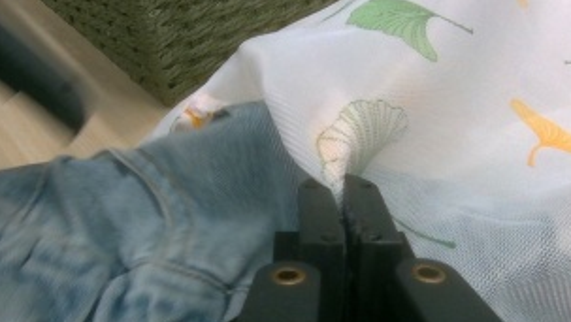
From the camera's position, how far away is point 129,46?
280 millimetres

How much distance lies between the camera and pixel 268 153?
132 millimetres

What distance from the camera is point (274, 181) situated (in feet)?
0.419

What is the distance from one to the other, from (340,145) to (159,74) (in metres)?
0.180

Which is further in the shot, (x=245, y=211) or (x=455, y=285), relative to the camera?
(x=245, y=211)

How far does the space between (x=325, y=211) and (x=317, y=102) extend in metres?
0.065

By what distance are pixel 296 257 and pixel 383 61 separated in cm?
11.7

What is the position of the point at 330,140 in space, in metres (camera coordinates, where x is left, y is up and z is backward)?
(-0.015, 0.007, -0.133)

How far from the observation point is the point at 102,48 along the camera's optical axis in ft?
1.052

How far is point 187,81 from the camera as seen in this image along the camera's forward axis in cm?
29.1

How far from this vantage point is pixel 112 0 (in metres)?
0.257

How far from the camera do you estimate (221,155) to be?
0.144 metres

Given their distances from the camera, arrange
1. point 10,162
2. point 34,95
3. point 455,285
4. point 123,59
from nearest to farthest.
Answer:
point 455,285
point 34,95
point 10,162
point 123,59

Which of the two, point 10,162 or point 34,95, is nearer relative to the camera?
point 34,95

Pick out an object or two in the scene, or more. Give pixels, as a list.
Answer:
- jeans (87, 238)

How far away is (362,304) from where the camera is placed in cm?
7.7

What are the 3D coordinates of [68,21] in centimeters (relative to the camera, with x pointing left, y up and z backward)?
(17.8, 11.5, -34.6)

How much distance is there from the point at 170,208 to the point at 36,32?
0.905ft
